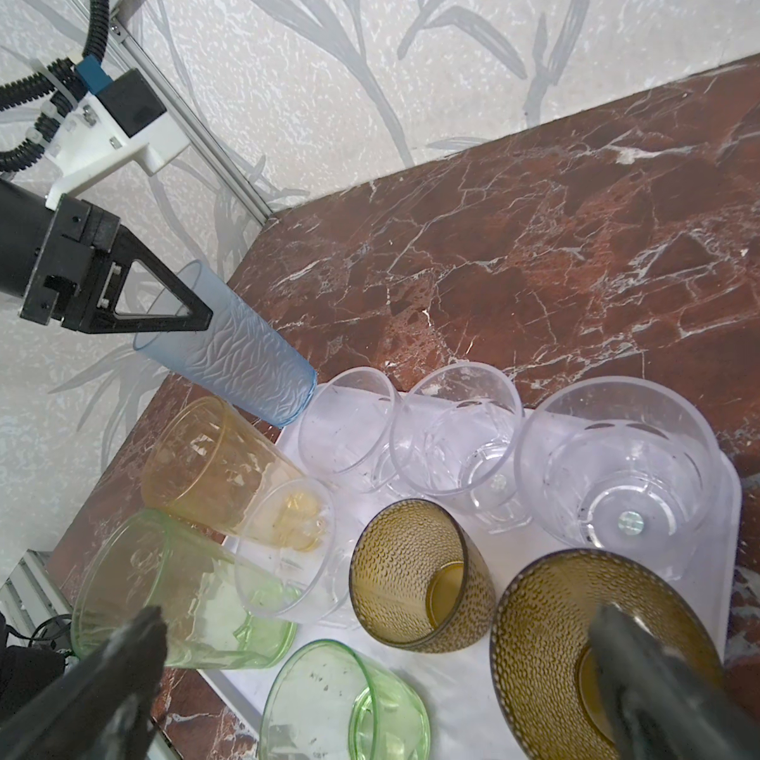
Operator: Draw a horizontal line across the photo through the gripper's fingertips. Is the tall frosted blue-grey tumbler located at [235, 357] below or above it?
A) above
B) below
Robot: A
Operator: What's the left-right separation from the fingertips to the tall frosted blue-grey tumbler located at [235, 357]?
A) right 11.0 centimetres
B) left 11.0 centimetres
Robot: B
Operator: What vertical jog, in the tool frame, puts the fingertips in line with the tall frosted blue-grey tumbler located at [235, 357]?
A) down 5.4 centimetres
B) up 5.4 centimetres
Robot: A
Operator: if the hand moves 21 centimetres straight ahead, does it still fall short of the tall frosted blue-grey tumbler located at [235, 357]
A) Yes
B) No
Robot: A
